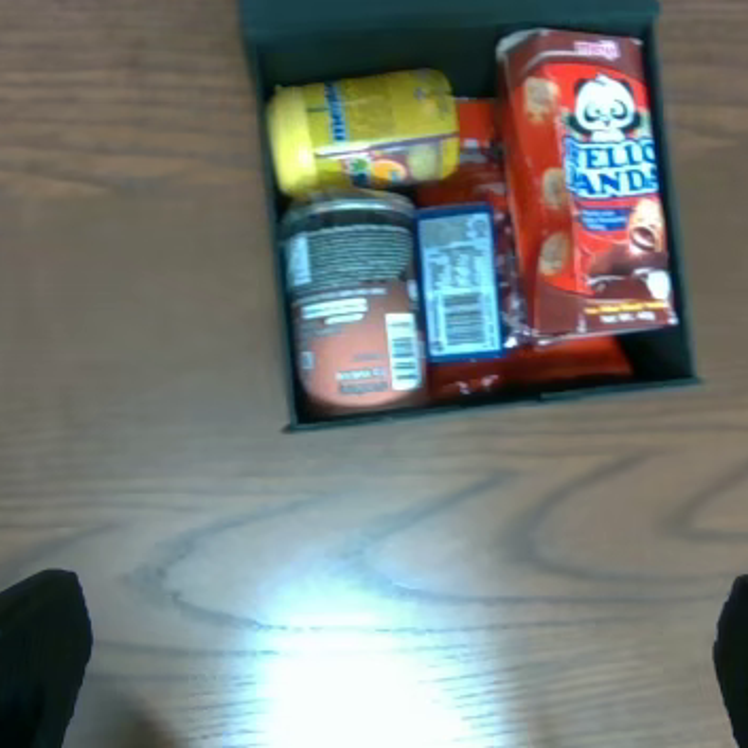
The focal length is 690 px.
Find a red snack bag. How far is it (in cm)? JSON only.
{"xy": [588, 208], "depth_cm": 31.8}
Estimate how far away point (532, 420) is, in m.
0.399
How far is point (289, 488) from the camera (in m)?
0.384
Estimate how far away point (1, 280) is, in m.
0.371
